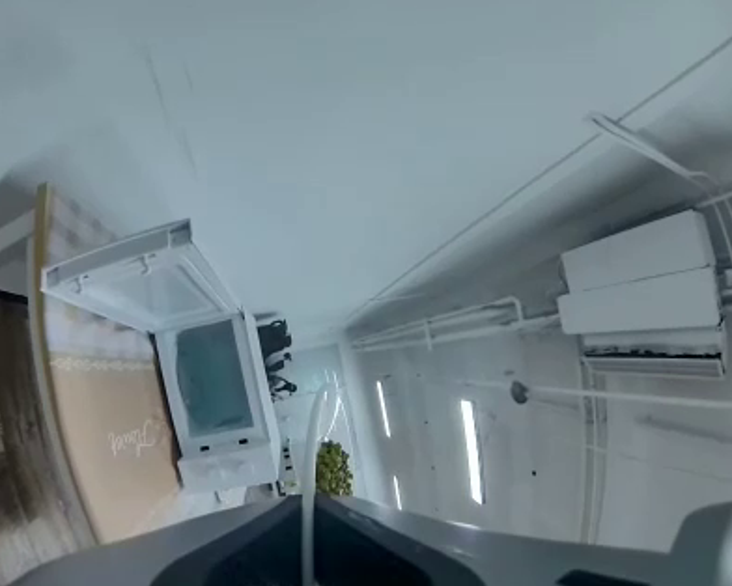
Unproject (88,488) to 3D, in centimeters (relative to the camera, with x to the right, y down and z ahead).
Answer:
(-39.0, 26.2, 21.1)

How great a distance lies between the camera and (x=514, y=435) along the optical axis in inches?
122.21

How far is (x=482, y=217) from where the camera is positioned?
55.25 inches

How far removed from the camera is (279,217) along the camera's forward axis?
0.946m

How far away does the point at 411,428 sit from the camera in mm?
5582

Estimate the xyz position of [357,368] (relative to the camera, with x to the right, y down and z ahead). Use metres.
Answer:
(-0.155, 1.674, 6.167)

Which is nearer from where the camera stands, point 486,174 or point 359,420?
point 486,174

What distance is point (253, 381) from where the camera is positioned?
2.000 ft

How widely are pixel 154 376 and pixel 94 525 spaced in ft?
1.284

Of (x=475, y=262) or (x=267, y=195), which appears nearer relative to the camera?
(x=267, y=195)

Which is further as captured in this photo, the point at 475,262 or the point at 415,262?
the point at 475,262

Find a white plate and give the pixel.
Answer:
(307, 437)

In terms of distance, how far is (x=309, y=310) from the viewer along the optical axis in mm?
2915

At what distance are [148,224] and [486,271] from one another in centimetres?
288.0

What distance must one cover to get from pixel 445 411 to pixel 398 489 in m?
2.398

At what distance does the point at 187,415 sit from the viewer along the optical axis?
1.832 ft

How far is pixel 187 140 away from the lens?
0.497 meters

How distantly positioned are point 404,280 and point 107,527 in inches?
96.09
